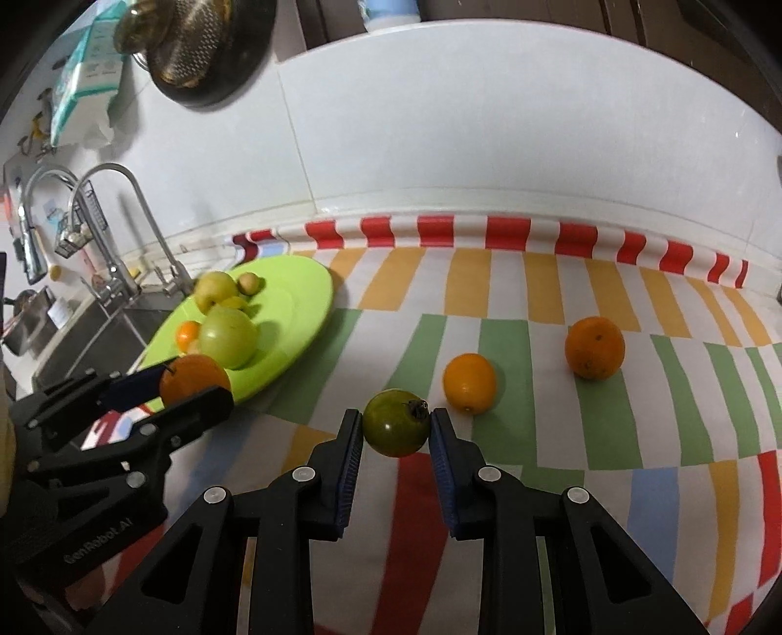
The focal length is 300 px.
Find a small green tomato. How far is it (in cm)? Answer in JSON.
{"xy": [396, 429], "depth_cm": 10.6}
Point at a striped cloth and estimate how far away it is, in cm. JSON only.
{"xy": [537, 303], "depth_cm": 22.9}
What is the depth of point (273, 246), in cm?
38.1
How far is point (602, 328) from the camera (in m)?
0.15
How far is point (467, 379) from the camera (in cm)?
16.0
